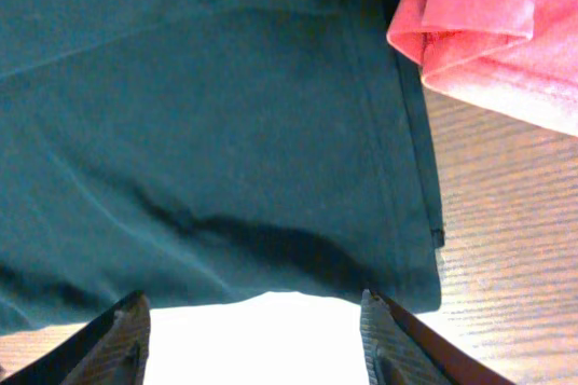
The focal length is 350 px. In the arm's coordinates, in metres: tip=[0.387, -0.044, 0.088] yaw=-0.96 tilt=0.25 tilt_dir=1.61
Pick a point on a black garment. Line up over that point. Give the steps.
Black garment: at (171, 148)
Spot straight below the gripper: (293, 202)
Error right in the picture ≈ -0.069 m
Error up in the picture ≈ 0.027 m
Picture right, in the arm's axes = (cos(yaw), sin(yaw)) = (cos(-0.96), sin(-0.96)) = (0.574, -0.819)
Picture up, in the arm's axes = (-sin(yaw), cos(yaw)) = (0.819, 0.574)
Move = error right × picture right + error up × picture up = -0.069 × (0.574, -0.819) + 0.027 × (0.819, 0.574) = (-0.017, 0.072) m
Goal = tip + move = (0.387, -0.044) + (-0.017, 0.072) = (0.370, 0.028) m
Distance to move = √((-0.017)² + 0.072²) = 0.074 m
Already lined up (within 0.02 m)? 0.074 ≥ 0.02, so no
